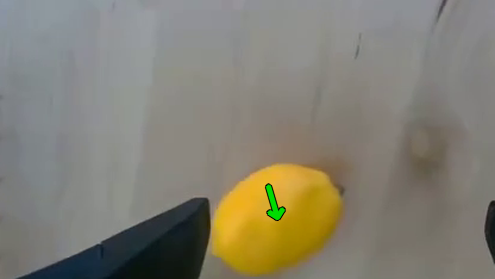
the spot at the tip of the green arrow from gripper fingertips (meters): 0.071
